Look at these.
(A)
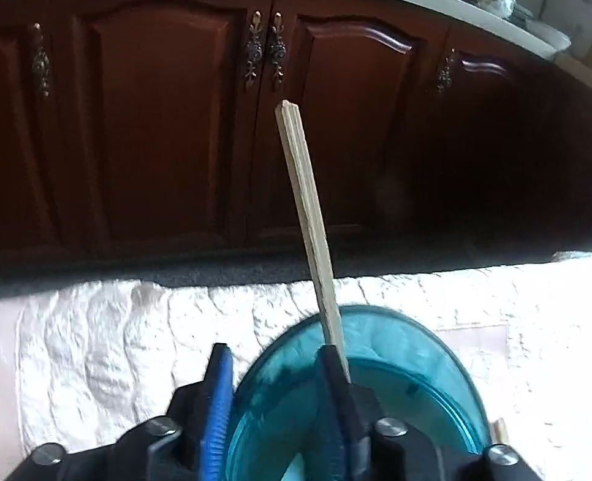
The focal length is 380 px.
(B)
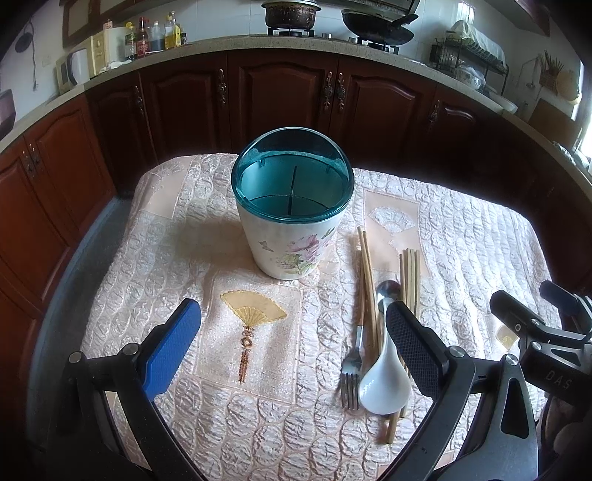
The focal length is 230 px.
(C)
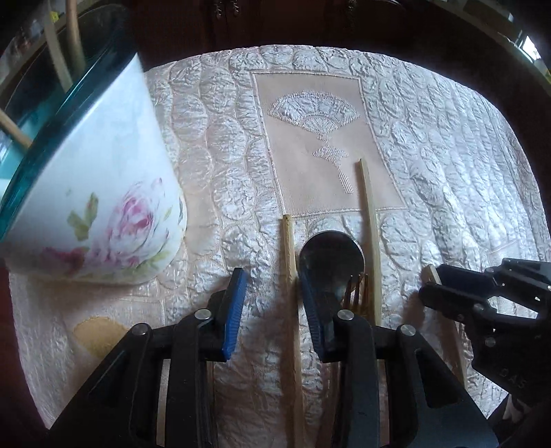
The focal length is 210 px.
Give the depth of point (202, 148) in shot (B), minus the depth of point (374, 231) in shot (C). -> 75.5 cm
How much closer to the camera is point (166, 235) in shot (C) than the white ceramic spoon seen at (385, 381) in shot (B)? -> 7.9 cm
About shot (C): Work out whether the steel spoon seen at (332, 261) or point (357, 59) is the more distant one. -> Point (357, 59)
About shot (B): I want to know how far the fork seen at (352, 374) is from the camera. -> Approximately 20.2 cm
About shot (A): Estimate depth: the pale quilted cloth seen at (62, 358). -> Approximately 19.5 cm
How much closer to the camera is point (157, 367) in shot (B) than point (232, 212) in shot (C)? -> 7.8 cm
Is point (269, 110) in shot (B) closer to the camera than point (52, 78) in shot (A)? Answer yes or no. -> No
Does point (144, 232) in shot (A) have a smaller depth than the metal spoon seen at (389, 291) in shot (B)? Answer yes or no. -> No
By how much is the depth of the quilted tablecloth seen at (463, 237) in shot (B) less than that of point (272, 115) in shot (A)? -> 42.3 cm
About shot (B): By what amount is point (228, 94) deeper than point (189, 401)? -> Approximately 54.4 cm
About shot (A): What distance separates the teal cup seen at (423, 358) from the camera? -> Approximately 15.4 cm
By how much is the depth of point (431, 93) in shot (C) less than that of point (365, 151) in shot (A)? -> 71.9 cm
